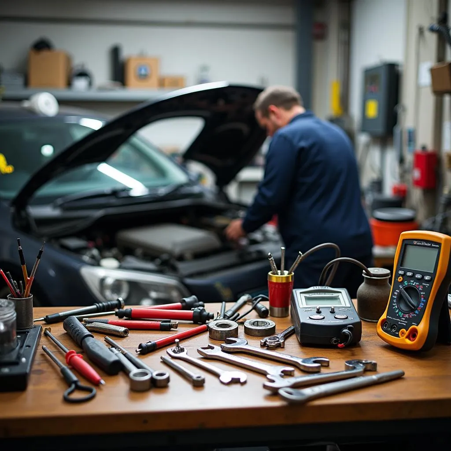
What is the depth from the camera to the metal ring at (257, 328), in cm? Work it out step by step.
Edges: (243, 327), (275, 327)
True span parallel to the image plane ~ 7.9 cm
Span in the image = 275 - 243 = 32 px
Focal length ~ 550 px
Depth = focal length * true span / span in the image = 550 * 7.9 / 32 = 135.8 cm
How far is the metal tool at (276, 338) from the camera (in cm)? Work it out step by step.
Edges: (260, 345), (294, 330)
True span parallel to the image plane ~ 8.8 cm
Span in the image = sqrt((294 - 260)**2 + (345 - 330)**2) = 37 px
Depth = focal length * true span / span in the image = 550 * 8.8 / 37 = 130.8 cm
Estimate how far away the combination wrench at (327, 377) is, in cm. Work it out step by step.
Edges: (264, 388), (376, 363)
True span parallel to the image plane ~ 23.0 cm
Span in the image = sqrt((376 - 264)**2 + (388 - 363)**2) = 115 px
Depth = focal length * true span / span in the image = 550 * 23.0 / 115 = 110.0 cm
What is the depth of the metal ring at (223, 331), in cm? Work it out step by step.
Edges: (208, 330), (238, 330)
True span parallel to the image plane ~ 7.4 cm
Span in the image = 238 - 208 = 30 px
Depth = focal length * true span / span in the image = 550 * 7.4 / 30 = 135.7 cm
